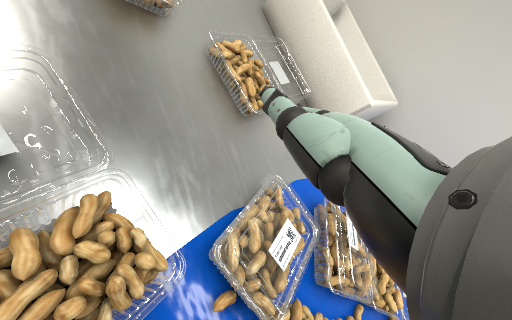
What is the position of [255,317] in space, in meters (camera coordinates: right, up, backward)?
(-0.001, -0.207, -0.295)

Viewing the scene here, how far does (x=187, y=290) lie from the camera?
0.253m

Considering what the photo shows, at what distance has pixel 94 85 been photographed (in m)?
0.269

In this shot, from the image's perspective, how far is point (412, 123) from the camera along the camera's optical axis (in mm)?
797

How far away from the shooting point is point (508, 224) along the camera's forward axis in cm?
3.1

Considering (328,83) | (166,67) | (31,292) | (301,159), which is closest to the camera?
(301,159)

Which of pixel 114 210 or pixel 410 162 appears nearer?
pixel 410 162

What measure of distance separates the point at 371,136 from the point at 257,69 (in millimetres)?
424

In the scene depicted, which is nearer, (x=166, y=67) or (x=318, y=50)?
(x=166, y=67)

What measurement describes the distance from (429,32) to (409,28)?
0.205 ft

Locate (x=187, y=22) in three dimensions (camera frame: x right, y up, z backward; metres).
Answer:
(-0.129, 0.258, -0.422)

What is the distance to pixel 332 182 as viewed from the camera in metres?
0.075

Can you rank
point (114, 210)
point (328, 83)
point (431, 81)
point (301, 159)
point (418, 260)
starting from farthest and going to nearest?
point (431, 81) > point (328, 83) > point (114, 210) > point (301, 159) > point (418, 260)

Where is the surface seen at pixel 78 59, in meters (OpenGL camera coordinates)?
(-0.211, 0.119, -0.267)

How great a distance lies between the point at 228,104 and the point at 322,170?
0.358 metres

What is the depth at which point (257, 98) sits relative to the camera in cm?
43.9

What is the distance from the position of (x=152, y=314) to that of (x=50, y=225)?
0.414 ft

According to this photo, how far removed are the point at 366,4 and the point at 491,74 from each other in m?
0.465

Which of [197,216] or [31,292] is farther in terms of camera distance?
[197,216]

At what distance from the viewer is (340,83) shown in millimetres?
553

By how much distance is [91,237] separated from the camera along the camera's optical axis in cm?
19.9

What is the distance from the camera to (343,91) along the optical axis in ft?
1.809

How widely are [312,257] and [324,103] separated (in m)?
0.378
